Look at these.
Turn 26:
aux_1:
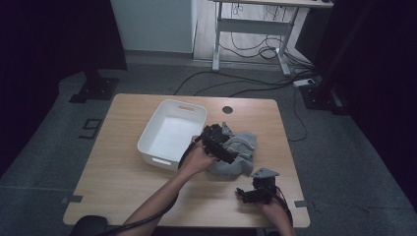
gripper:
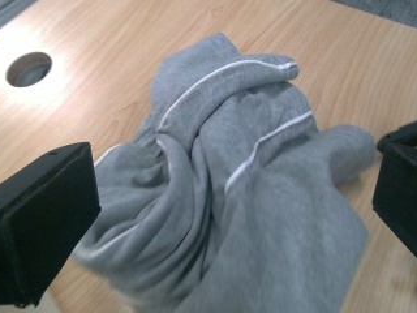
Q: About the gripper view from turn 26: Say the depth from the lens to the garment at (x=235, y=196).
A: around 14.7 cm
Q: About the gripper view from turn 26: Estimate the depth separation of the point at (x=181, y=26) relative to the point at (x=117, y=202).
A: around 15.7 cm
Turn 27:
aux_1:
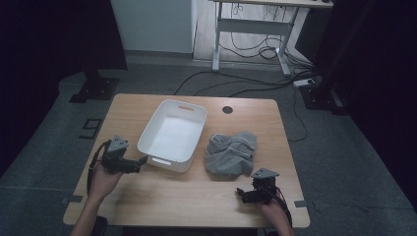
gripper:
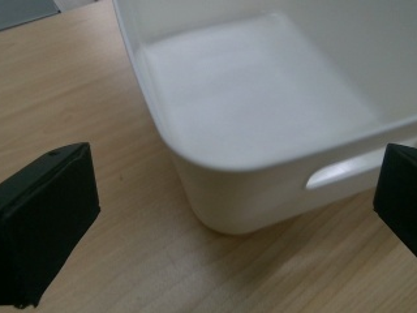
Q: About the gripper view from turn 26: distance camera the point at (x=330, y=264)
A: around 14.5 cm
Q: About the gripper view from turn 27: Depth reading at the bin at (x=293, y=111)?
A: around 25.9 cm
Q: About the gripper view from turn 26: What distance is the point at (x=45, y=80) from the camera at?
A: around 30.0 cm
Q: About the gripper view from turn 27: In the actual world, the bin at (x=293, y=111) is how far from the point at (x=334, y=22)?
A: around 10.5 cm
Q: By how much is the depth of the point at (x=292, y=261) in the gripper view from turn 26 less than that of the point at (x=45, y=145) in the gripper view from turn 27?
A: 10.8 cm
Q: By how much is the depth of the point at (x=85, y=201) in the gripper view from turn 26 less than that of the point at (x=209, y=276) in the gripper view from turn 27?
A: 9.4 cm
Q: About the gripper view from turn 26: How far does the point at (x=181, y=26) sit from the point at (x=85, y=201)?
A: around 27.8 cm
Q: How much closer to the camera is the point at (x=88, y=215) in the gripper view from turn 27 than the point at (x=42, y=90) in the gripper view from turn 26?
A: 20.7 cm
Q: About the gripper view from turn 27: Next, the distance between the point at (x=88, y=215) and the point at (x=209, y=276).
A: around 11.7 cm
